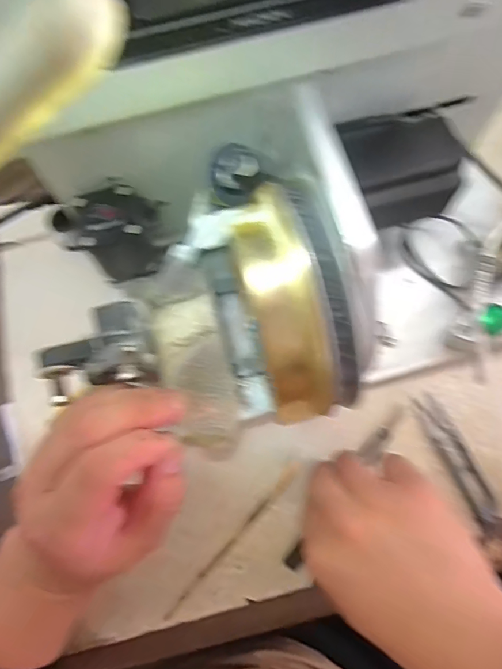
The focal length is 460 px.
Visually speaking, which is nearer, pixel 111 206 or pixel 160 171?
pixel 111 206

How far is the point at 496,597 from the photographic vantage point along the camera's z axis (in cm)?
23.2

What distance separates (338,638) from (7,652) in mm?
275

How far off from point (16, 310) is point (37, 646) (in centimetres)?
25.9

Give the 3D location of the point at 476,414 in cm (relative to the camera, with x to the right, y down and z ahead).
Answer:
(18.3, 6.5, 37.0)

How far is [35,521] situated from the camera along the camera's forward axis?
0.214 meters

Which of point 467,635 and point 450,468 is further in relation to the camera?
point 450,468

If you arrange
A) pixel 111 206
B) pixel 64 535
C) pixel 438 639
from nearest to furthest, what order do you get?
pixel 64 535
pixel 438 639
pixel 111 206

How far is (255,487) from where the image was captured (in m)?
0.354

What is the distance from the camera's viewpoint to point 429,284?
387mm

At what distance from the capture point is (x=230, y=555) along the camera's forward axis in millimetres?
346

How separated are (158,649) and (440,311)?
13.21 inches

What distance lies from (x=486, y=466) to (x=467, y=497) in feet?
0.094

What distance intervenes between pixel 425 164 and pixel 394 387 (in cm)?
17.4

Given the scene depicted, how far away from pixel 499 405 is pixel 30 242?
17.40 inches

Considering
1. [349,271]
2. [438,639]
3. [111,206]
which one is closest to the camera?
[349,271]

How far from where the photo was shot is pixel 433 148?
304 mm

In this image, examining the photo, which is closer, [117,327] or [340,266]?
[340,266]

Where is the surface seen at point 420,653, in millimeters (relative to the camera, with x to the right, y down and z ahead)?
(87, 164, 235)

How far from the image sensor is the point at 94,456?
0.698 feet

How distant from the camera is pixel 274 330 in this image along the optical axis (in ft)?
0.676

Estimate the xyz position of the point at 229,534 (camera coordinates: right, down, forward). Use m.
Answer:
(-0.017, 0.153, 0.350)

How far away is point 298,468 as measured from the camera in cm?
35.3
